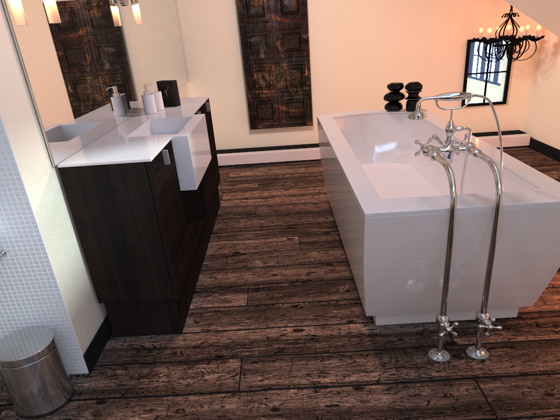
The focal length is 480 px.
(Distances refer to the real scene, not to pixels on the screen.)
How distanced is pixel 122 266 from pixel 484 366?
1.55 m

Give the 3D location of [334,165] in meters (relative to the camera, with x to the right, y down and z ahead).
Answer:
(0.30, -0.34, 2.63)

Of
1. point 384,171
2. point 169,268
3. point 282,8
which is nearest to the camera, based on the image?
point 169,268

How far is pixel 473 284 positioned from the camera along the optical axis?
1.99 metres

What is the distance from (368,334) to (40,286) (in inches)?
54.0

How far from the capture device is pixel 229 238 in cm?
327

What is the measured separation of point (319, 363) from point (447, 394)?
0.51 metres

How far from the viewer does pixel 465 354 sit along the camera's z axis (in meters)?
2.01

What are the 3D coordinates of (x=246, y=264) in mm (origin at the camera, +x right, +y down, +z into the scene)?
(-201, 209, 2892)

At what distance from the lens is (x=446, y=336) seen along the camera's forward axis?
2.13 meters

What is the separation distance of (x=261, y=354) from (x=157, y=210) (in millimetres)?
756

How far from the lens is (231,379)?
1966 mm

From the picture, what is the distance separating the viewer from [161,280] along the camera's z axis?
2121 millimetres

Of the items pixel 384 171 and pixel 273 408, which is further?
pixel 384 171

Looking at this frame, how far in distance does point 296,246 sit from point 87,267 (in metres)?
1.35

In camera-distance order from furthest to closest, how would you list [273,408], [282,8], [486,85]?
1. [486,85]
2. [282,8]
3. [273,408]

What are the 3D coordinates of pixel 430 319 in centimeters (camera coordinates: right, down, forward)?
(67, 40, 218)

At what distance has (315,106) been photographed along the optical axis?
16.3 feet

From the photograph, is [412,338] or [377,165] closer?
[412,338]

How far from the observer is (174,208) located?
2200 millimetres

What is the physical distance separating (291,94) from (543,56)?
241 cm

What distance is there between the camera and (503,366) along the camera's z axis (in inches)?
75.8
